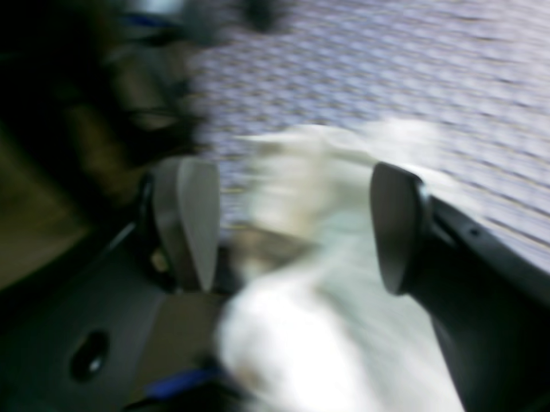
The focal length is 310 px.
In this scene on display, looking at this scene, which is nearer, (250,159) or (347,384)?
(347,384)

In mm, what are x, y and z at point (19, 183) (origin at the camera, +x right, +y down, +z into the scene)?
(-990, -86, 1271)

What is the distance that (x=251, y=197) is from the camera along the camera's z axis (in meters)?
0.29

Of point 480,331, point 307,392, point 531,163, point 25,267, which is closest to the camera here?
point 480,331

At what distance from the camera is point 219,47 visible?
388 mm

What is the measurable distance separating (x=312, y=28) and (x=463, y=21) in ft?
0.58

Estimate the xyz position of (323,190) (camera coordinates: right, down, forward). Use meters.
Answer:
(0.043, -0.013, 0.273)

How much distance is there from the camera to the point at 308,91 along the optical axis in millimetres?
339

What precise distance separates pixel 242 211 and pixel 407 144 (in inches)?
6.67

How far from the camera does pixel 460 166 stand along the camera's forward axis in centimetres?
27.8

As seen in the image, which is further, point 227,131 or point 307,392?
point 227,131

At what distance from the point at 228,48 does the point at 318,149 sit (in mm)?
195

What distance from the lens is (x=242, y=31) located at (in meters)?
0.39

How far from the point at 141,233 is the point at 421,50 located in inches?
14.71

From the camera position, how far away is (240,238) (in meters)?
0.27

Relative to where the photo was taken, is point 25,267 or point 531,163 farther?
point 25,267

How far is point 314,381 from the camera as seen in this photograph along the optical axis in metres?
0.21

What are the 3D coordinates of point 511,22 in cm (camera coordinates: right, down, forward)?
(27.0, -21.0, 34.0)

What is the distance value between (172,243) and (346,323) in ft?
0.60

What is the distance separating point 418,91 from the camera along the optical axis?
319 mm

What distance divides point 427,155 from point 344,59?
0.15 m

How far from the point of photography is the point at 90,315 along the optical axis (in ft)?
0.21

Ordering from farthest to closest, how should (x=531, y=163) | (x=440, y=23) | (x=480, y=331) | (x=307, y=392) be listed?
(x=440, y=23) > (x=531, y=163) > (x=307, y=392) > (x=480, y=331)
